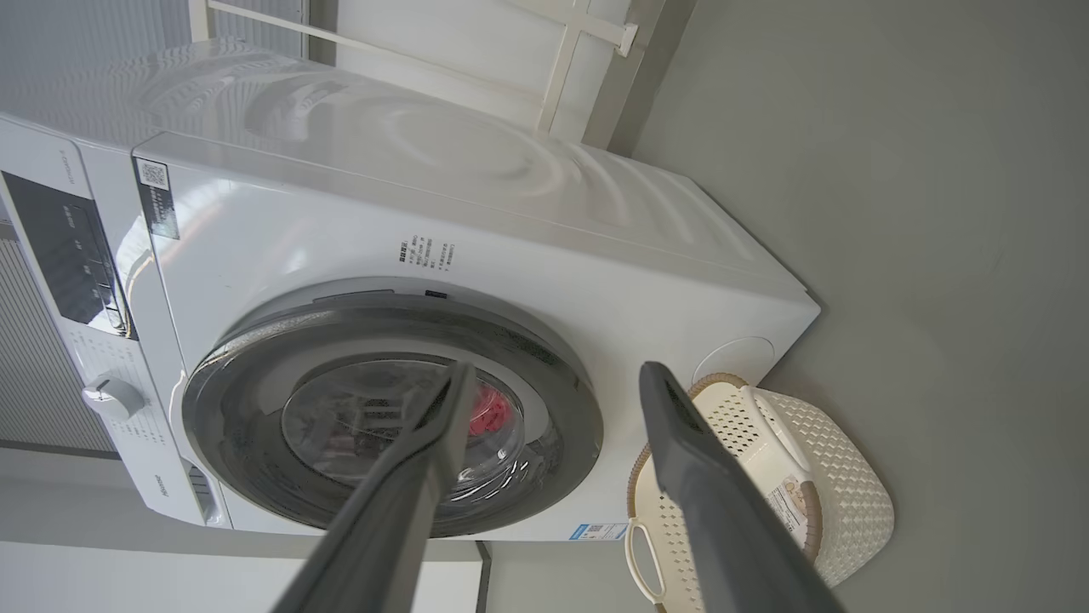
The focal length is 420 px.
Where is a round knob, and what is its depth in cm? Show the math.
Location: (110, 398)
Edges: (91, 381), (135, 413)
Apparent size = sqrt((135 - 91)**2 + (413 - 381)**2) = 54 px
Actual size ~ 5.4 cm
Distance = focal length * actual size / apparent size = 420 * 5.4 / 54 = 42.0 cm
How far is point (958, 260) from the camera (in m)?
0.374
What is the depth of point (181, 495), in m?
0.553
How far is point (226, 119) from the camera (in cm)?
38.4
